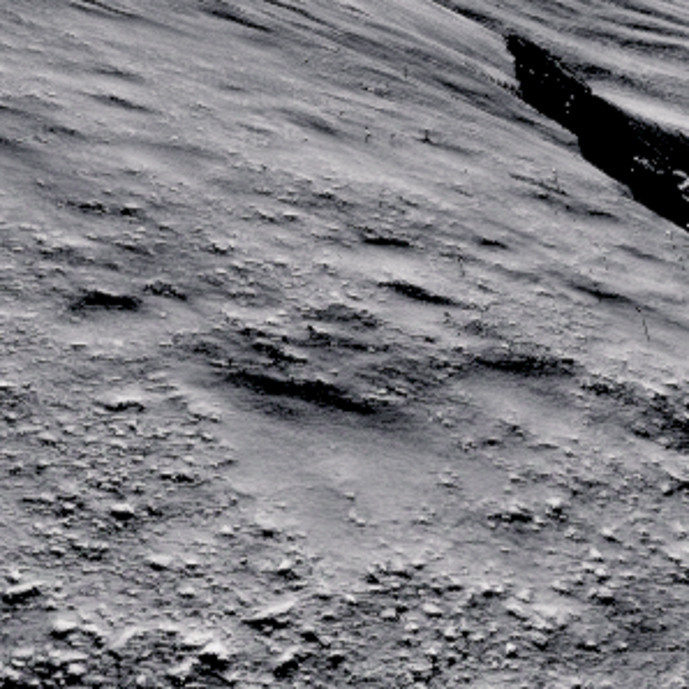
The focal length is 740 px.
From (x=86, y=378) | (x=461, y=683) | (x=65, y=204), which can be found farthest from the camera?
(x=65, y=204)

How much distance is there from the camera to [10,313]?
15.5 feet

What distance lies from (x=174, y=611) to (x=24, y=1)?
33.2 ft

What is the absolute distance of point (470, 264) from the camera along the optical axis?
279 inches

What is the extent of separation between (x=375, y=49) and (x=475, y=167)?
630cm

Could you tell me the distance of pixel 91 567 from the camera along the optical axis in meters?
3.12

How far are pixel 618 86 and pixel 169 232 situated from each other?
75.7 metres

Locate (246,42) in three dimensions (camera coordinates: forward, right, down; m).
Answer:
(12.57, -1.29, -4.29)

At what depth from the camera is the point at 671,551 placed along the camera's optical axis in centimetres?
377

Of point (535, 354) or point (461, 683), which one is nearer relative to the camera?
point (461, 683)

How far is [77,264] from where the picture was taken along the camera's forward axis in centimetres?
541

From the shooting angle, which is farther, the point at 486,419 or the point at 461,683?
the point at 486,419

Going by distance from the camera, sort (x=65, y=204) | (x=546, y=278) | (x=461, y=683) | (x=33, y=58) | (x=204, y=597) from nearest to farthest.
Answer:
(x=461, y=683) < (x=204, y=597) < (x=65, y=204) < (x=546, y=278) < (x=33, y=58)

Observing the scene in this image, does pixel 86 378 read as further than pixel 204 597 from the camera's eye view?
Yes

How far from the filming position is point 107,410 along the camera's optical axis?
4.07 meters

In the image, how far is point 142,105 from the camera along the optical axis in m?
8.67

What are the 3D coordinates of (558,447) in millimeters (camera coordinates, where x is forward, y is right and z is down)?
(4501, 1354, 647)

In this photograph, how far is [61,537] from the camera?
3246 mm

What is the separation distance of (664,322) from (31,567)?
19.8ft

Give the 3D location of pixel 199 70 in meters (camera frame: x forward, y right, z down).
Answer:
(10.49, -1.65, -3.22)

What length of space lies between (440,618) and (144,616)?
122 centimetres

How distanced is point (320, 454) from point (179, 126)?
529 cm

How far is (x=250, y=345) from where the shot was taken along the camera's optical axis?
4.91 meters
